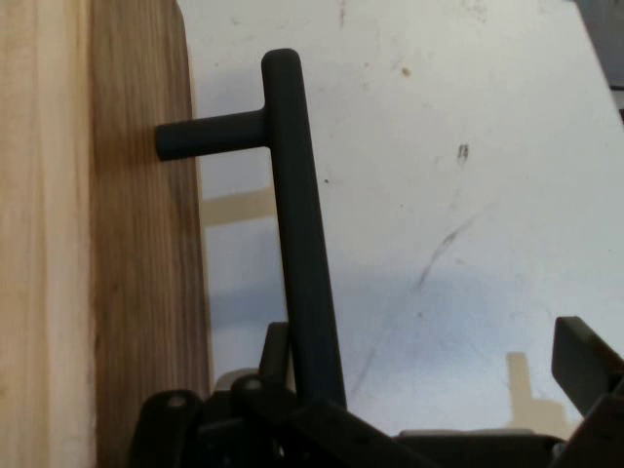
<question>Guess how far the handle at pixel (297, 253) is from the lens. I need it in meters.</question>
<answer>About 0.18 meters.</answer>
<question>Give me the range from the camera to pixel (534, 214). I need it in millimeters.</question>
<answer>About 254 millimeters.</answer>
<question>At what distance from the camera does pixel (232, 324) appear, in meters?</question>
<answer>About 0.26 meters.</answer>
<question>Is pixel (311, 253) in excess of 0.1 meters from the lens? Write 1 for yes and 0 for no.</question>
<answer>1</answer>
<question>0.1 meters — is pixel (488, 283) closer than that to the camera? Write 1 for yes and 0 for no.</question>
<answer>0</answer>
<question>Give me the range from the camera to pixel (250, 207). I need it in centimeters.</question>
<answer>About 27 centimeters.</answer>
